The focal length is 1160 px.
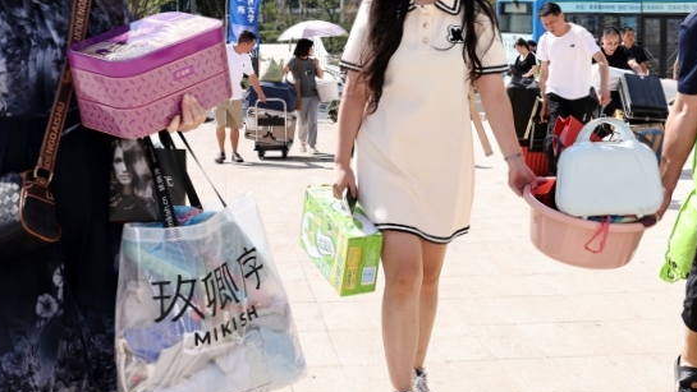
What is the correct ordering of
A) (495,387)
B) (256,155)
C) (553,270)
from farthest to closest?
(256,155)
(553,270)
(495,387)

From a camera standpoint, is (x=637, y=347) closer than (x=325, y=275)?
No

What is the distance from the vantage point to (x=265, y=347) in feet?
8.90

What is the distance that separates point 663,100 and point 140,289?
31.5ft

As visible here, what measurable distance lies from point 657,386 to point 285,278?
9.01 feet

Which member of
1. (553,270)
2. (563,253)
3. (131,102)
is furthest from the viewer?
(553,270)

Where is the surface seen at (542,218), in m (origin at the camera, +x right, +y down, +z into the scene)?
(0.61, 0.07, 3.62)

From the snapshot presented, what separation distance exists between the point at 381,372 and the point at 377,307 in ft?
3.90

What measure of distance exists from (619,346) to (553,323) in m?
0.47

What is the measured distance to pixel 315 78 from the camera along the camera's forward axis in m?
15.3

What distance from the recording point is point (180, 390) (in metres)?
2.60

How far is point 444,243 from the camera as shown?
3.81m

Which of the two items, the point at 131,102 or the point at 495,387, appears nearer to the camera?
the point at 131,102

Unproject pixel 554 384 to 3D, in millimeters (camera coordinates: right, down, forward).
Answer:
(785, 722, 4431)

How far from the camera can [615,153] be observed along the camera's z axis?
139 inches

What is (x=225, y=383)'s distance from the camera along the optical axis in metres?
2.64

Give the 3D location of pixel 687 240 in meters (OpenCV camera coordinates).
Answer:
(1.16, 0.15, 4.01)

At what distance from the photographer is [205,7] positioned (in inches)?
1683

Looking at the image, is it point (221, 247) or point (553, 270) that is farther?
point (553, 270)

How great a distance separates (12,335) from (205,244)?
477mm

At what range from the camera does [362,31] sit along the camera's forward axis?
3.76m

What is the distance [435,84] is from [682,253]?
109 centimetres

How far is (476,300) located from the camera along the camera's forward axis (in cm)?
593
